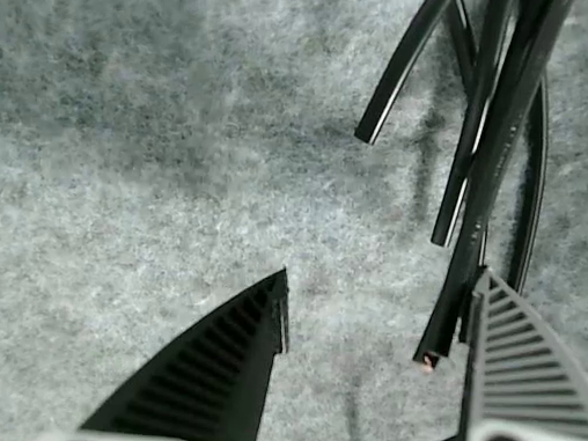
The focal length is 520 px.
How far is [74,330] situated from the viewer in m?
0.165

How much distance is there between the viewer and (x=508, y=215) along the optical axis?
14.5cm

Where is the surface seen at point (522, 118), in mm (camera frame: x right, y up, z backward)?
(52, 23, -118)

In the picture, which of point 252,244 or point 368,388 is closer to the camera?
point 252,244

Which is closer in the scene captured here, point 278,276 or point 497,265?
point 278,276

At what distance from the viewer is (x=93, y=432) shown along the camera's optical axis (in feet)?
0.258

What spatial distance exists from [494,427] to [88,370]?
0.136 m

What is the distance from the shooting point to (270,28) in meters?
0.127

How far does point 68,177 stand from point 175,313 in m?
0.049

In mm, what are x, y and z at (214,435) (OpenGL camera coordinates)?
(-13, -35, -85)

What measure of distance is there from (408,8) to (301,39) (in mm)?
27

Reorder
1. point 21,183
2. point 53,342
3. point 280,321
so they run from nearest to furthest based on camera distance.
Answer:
point 280,321 → point 21,183 → point 53,342

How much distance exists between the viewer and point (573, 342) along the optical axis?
0.531 ft

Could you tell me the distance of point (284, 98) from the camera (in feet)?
0.439

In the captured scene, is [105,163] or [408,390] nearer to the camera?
[105,163]

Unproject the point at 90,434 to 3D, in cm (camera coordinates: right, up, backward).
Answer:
(-2.9, -3.1, -7.8)

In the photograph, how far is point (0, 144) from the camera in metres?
0.142

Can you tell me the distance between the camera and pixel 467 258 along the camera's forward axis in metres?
0.125

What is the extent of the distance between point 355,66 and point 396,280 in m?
0.063

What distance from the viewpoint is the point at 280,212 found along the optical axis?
145mm

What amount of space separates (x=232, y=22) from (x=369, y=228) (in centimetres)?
6.5

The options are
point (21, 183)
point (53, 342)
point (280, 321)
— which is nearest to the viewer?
point (280, 321)

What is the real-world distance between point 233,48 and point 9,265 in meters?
0.091
